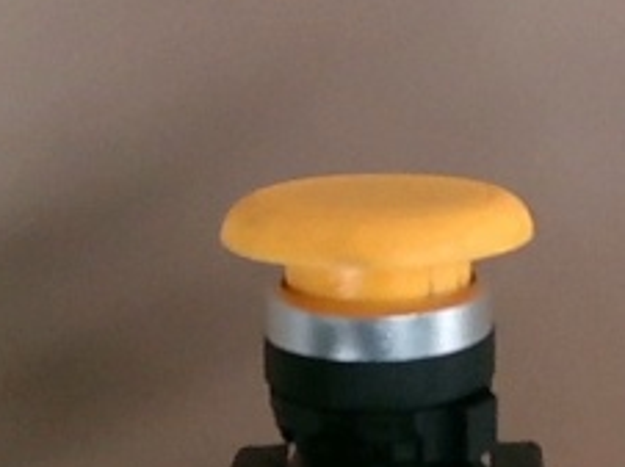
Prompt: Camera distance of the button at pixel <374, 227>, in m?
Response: 0.131 m

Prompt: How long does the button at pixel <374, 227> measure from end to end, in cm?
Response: 3.9 cm

